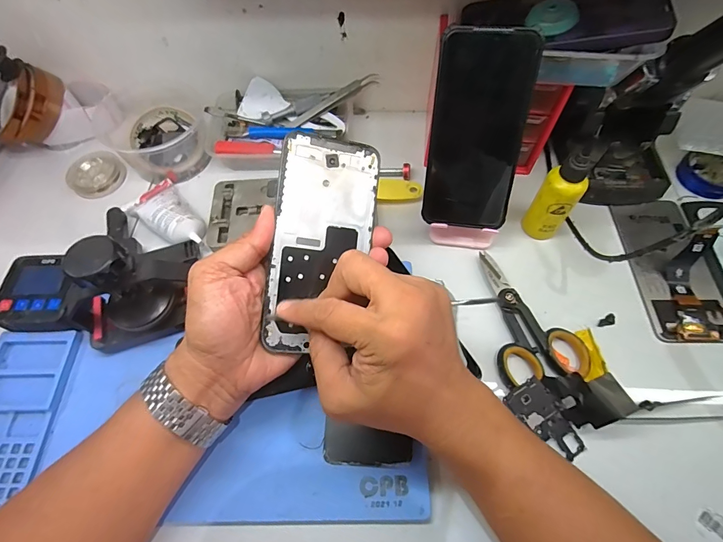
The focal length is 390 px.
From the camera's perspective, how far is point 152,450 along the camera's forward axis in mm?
250

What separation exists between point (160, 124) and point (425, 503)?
49.9cm

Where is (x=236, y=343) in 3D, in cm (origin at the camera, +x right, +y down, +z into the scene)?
(-8.2, 4.8, 25.4)

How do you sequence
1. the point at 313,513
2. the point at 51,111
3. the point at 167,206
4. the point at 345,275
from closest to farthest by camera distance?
the point at 345,275 < the point at 313,513 < the point at 167,206 < the point at 51,111

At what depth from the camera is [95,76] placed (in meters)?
0.473

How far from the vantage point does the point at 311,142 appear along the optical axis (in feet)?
0.937

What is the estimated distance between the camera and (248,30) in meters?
0.432

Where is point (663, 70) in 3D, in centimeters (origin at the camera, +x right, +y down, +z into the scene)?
(25.9, -17.2, 33.4)

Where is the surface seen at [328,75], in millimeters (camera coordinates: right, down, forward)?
(-39, -234, 466)

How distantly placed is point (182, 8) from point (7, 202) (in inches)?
12.18

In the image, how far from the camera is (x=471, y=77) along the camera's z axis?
1.036 feet

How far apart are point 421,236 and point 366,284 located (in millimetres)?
188

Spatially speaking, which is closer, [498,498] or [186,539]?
[498,498]

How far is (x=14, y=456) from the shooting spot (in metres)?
0.313

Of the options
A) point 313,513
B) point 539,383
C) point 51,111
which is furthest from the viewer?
point 51,111

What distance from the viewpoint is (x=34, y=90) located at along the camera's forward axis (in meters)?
0.435

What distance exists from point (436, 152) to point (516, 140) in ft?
0.219

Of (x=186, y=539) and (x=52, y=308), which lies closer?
(x=186, y=539)

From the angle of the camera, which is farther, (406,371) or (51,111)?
(51,111)

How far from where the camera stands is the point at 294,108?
0.457 meters

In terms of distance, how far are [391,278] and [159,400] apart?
0.173 meters

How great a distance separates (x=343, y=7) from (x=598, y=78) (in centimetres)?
25.8

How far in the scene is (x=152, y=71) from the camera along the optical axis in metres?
0.464
